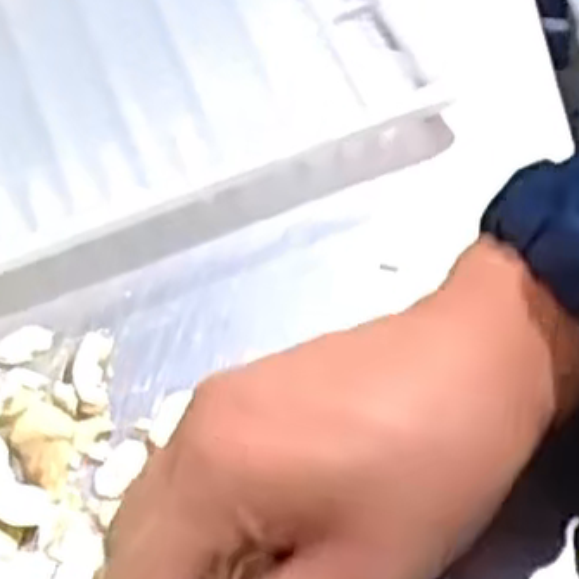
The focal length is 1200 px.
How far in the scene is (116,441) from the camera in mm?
393

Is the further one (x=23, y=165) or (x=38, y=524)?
(x=23, y=165)

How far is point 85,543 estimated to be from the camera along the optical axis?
0.374 meters

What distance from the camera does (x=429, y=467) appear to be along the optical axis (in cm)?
30.2

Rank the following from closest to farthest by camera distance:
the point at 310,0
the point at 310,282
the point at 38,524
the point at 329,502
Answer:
the point at 329,502 → the point at 38,524 → the point at 310,282 → the point at 310,0

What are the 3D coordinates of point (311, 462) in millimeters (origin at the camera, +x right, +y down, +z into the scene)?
(5, 43, 303)

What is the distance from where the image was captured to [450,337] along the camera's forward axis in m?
0.316

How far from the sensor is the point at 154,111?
45.4 centimetres

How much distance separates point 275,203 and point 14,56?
0.410 feet

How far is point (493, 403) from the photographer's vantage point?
0.302 m

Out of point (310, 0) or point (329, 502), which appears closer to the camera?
point (329, 502)

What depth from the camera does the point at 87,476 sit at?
0.386 metres

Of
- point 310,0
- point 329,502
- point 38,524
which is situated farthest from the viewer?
point 310,0

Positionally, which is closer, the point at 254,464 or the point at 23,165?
the point at 254,464

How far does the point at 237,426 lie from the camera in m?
0.307

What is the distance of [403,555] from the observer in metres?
0.305

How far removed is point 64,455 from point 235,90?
15.7 cm

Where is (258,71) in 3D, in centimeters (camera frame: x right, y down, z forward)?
(-1.2, -8.5, 46.5)

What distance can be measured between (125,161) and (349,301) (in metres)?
0.100

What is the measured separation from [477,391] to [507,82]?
0.187 meters

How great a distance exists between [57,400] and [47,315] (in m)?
0.036

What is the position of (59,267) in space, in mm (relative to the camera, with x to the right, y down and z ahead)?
(-81, -8, 422)

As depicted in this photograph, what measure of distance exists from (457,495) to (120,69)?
23.5 cm
